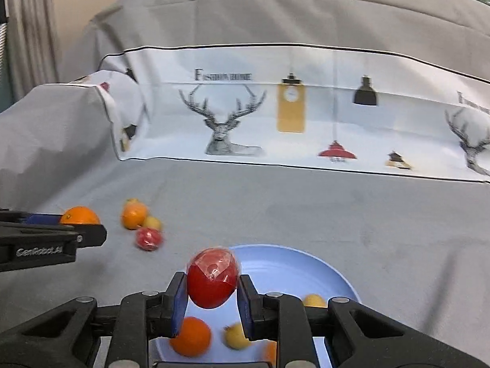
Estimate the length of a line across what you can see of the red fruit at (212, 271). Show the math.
True span ≈ 2.9 cm
Endpoints: (212, 248), (212, 308)
Span in the image = 308 - 248 = 60 px
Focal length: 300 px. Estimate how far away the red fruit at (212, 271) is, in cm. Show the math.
Distance from the camera = focal length · true span / span in the image = 300 · 2.9 / 60 = 14.5 cm
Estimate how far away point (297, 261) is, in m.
0.33
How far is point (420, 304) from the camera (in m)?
0.27
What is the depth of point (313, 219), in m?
0.42
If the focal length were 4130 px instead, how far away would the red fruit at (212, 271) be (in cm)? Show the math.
Distance from the camera = focal length · true span / span in the image = 4130 · 2.9 / 60 = 199.6 cm
